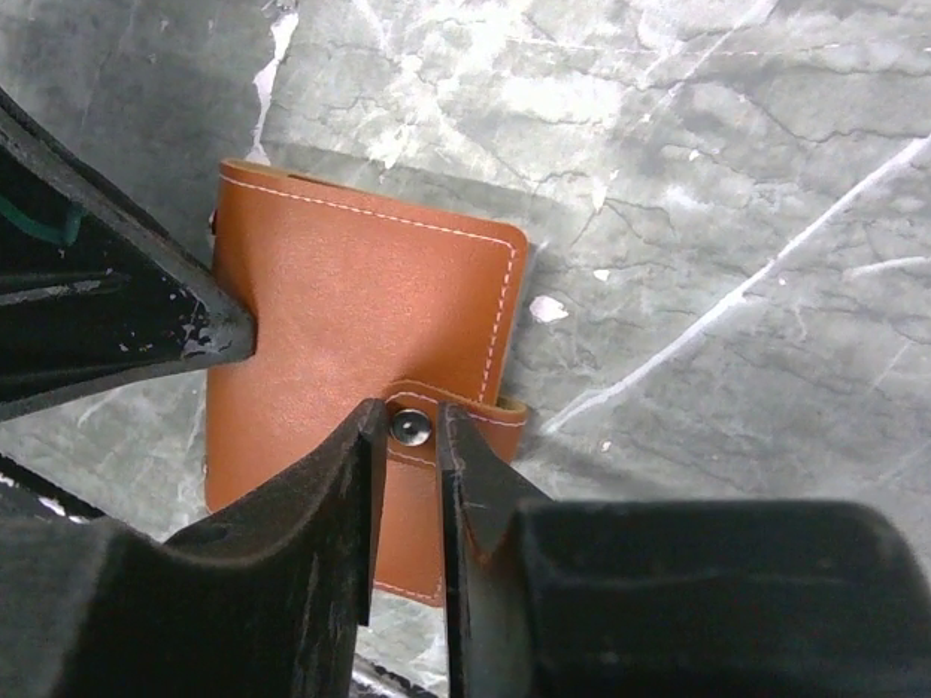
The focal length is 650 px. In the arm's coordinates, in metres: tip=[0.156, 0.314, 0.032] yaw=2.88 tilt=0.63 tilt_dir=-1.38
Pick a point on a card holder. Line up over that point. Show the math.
Card holder: at (373, 279)
Going straight down, the gripper lands at: (418, 409)
Offset right in the picture ≈ -0.012 m
Offset up in the picture ≈ 0.030 m
Picture right, in the arm's axes = (cos(yaw), sin(yaw)) = (cos(2.88), sin(2.88)) = (-0.966, 0.259)
Picture up, in the arm's axes = (-sin(yaw), cos(yaw)) = (-0.259, -0.966)
Move = offset right × picture right + offset up × picture up = -0.012 × (-0.966, 0.259) + 0.030 × (-0.259, -0.966) = (0.004, -0.032) m
New position = tip + move = (0.156, 0.314) + (0.004, -0.032) = (0.160, 0.282) m
Length of the move = √(0.004² + (-0.032)²) = 0.032 m
Already lined up (within 0.02 m)? 0.032 ≥ 0.02, so no
